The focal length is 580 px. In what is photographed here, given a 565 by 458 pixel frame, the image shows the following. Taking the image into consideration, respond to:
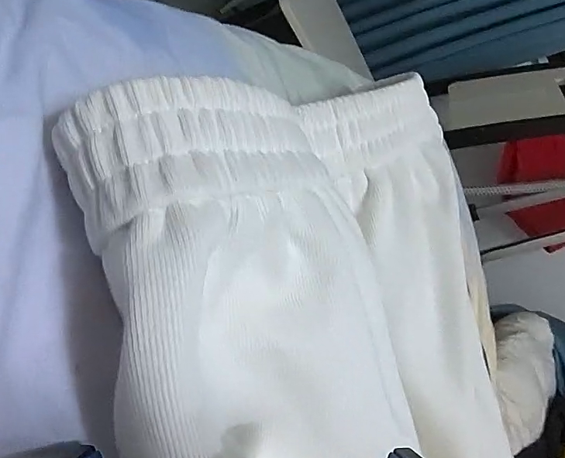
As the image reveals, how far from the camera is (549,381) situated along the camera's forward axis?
1366 mm

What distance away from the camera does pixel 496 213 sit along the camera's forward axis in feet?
5.249

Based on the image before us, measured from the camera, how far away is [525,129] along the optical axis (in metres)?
1.217

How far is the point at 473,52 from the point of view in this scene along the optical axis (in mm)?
1622

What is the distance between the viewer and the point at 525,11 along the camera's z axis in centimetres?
155.4

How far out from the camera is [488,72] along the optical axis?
5.068ft

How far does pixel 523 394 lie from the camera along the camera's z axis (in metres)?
1.242

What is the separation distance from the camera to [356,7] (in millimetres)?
1789

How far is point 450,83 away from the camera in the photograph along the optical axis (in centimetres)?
154.2
